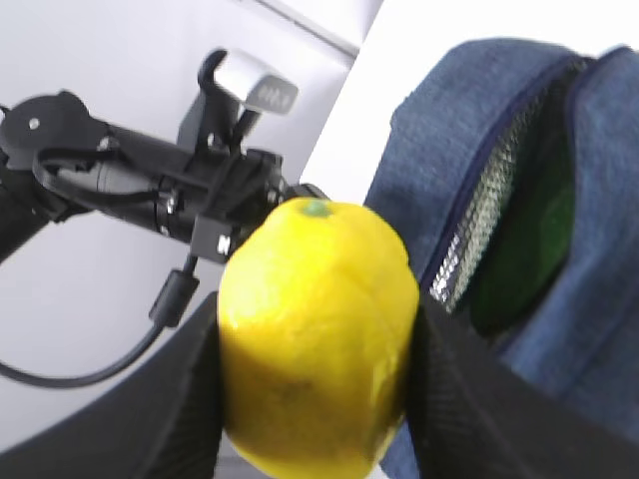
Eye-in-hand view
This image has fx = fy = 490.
Input: Can you see whether the point at 73,67 or the point at 137,154 is farther from the camera? Reply in plain English.
Output: Checking the point at 73,67 against the point at 137,154, the farther from the camera turns out to be the point at 73,67.
Input: Please verify whether the lens is less than 100 cm from the point at 368,128.
Output: yes
Input: How far do you reckon the point at 268,418 is from the point at 137,154? A rough figure will do. Reply in plain English.
Output: The vector from the point at 268,418 to the point at 137,154 has a length of 21 cm.
Input: So how far away from us is the point at 268,418 in this picture? A rough figure will do. Reply in plain English.
Output: The picture puts the point at 268,418 at a depth of 10 cm.
Input: For the point at 182,39 and the point at 13,196, how much farther from the camera is the first? A rough figure will do. Reply in plain English.
Output: The distance from the camera to the point at 182,39 minus the distance to the point at 13,196 comes out to 32 cm.
Input: Estimate the real-world distance between the point at 13,196 and the point at 368,128. A rough figure will do. Reply in plain English.
Output: The vector from the point at 13,196 to the point at 368,128 has a length of 40 cm.
Input: Estimate the camera's range to the point at 573,377. A rough figure will do. Reply in plain English.
Output: Seen from the camera, the point at 573,377 lies at a depth of 17 cm.
